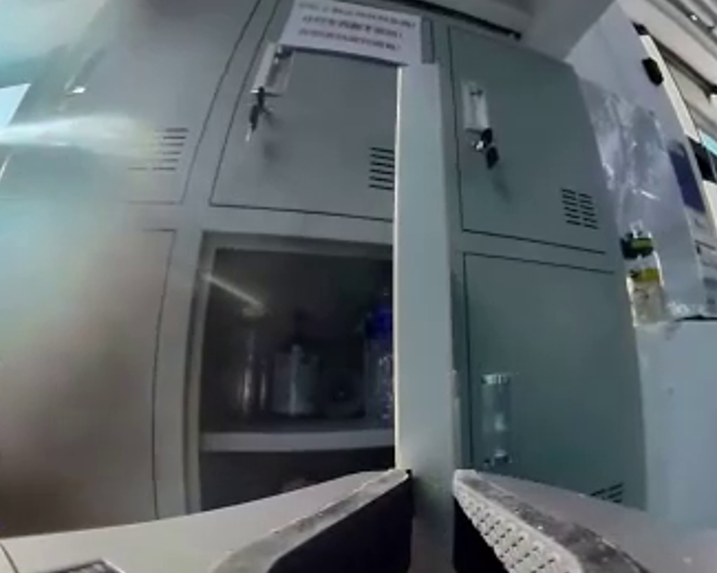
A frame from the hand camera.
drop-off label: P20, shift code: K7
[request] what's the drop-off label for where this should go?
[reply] it's P20
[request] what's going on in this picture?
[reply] a two-fingered gripper is in front of a bank of grey metal lockers, with one compartment open and a few containers on the shelf inside.
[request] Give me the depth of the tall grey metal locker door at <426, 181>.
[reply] 125 mm
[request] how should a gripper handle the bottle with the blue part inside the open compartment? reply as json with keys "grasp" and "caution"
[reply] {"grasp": "close gently around the sides of the bottle and keep it upright", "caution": "avoid squeezing too hard or bumping the items next to it"}
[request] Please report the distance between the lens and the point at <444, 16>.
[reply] 1252 mm
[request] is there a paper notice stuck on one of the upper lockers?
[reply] yes, there's a white sheet with printed text on an upper locker.
